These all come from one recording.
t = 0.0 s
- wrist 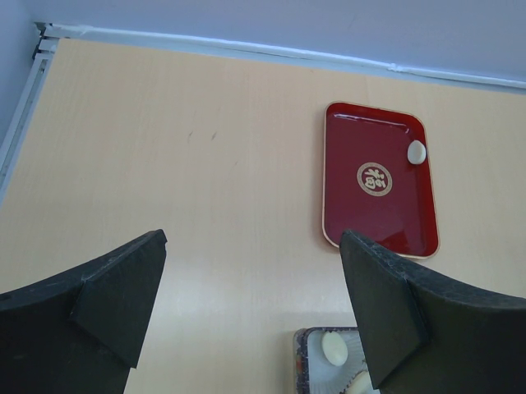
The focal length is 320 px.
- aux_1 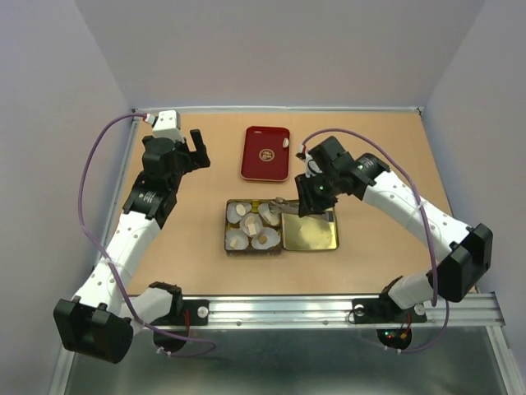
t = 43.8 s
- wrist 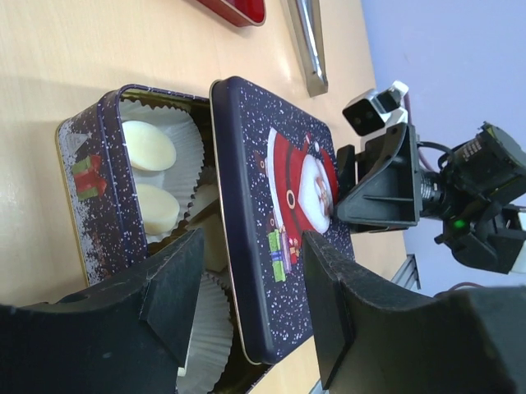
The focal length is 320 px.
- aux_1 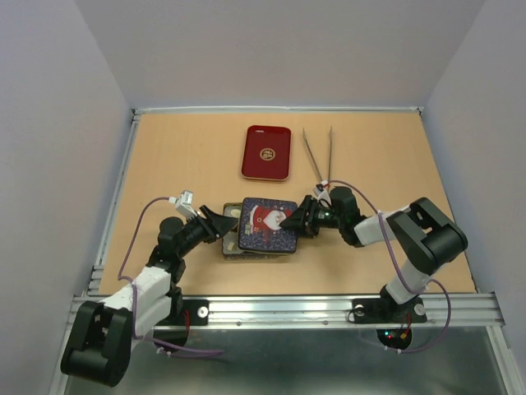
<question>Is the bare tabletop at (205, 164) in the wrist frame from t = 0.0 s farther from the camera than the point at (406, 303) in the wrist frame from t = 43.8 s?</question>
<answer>yes</answer>
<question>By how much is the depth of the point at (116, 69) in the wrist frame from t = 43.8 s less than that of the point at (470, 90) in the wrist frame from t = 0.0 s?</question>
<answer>39 centimeters</answer>
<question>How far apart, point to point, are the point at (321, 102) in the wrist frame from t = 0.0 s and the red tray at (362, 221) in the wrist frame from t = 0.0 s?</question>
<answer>around 21 centimeters</answer>
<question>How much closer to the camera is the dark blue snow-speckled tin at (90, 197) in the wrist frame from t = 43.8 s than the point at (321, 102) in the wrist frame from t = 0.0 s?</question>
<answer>37 centimeters</answer>
